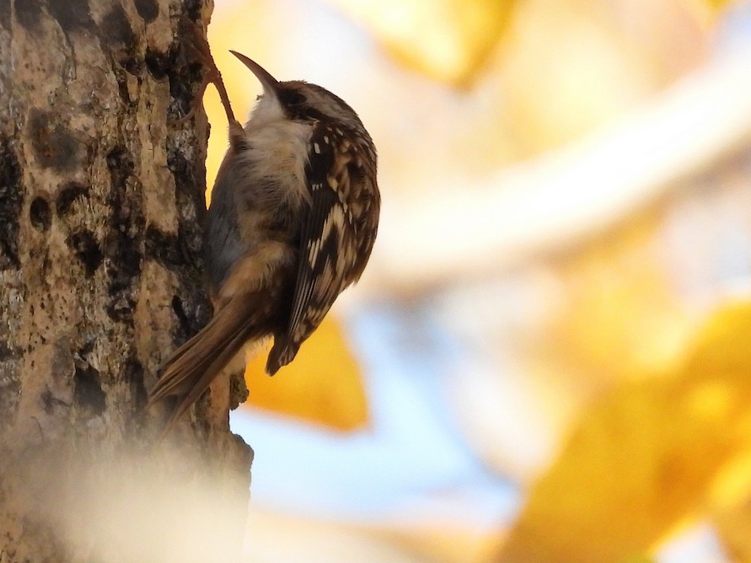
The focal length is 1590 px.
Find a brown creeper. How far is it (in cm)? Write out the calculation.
Location: (281, 229)
Edge pixels: (168, 424), (329, 93)
Span in pixels = sqrt((329 - 168)**2 + (424 - 93)**2) = 368 px
Real span ~ 10.5 cm
Distance from the camera = focal length * real span / span in pixels = 1590 * 10.5 / 368 = 45.4 cm
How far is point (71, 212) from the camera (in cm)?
36.2
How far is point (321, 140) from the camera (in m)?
0.482
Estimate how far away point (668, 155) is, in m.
0.655
